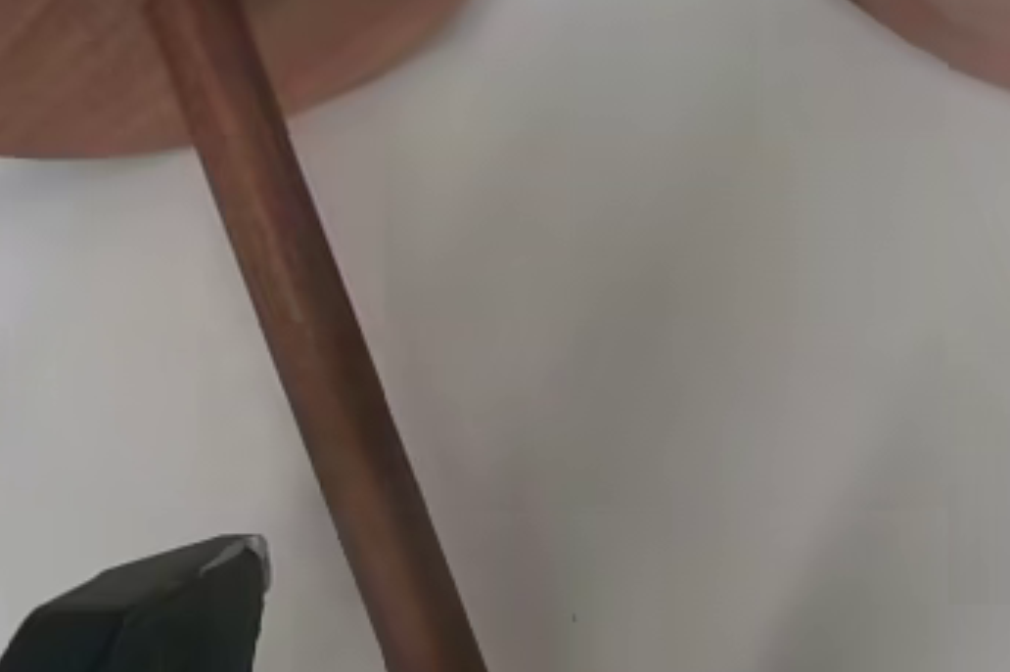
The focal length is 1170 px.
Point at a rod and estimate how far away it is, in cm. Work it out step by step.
Position in the image: (368, 520)
Edges: (361, 595), (447, 564)
Size in the image = sqrt((447 - 361)**2 + (595 - 564)**2) = 91 px
Actual size ~ 1.0 cm
Distance = focal length * actual size / size in the image = 1170 * 1.0 / 91 = 12.9 cm
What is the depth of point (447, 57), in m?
0.194
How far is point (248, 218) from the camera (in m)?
0.137
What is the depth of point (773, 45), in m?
0.190
